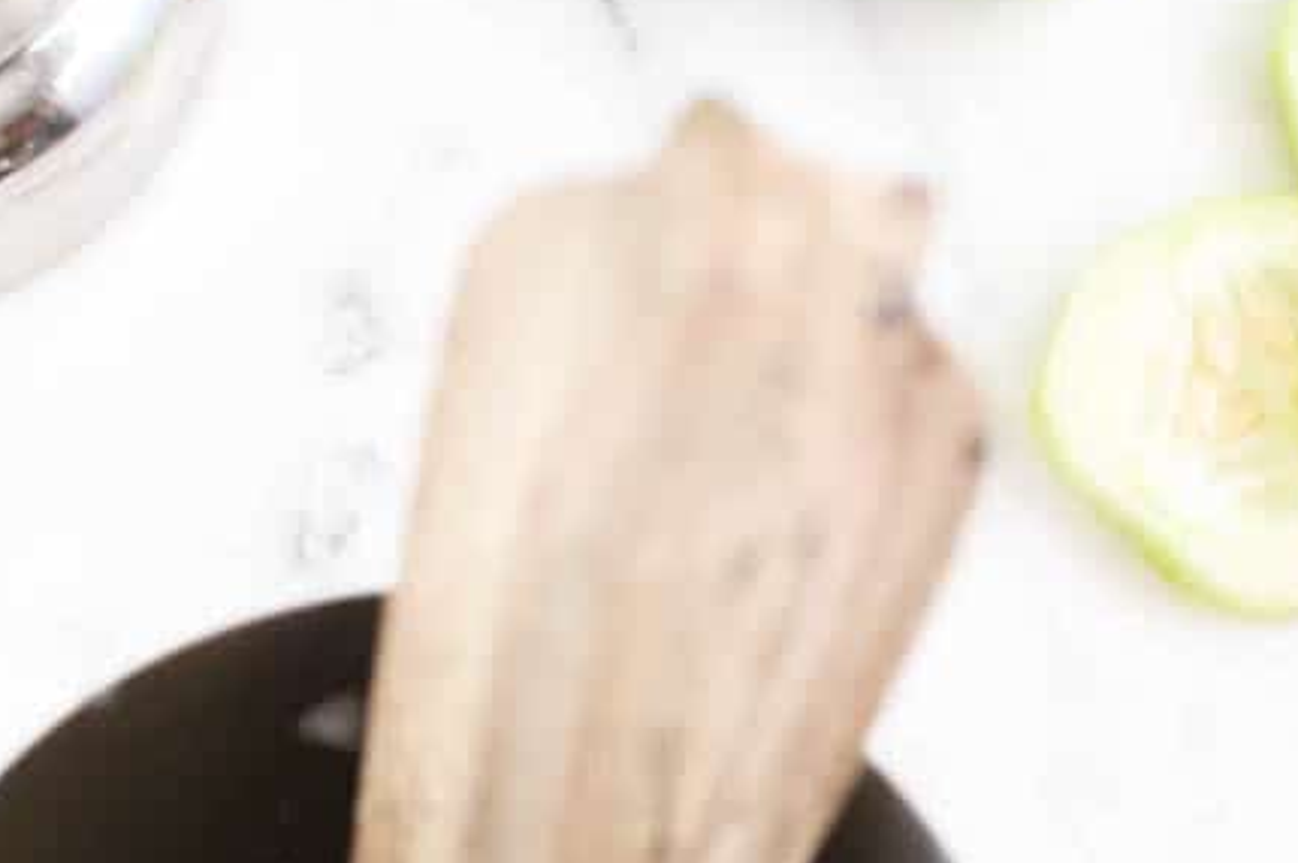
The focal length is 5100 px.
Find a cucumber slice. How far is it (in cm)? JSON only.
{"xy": [1218, 405], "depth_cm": 60.7}
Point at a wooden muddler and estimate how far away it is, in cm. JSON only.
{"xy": [599, 770], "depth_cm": 40.1}
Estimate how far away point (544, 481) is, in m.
0.384
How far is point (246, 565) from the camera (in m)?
0.600
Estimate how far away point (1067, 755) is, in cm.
60.2
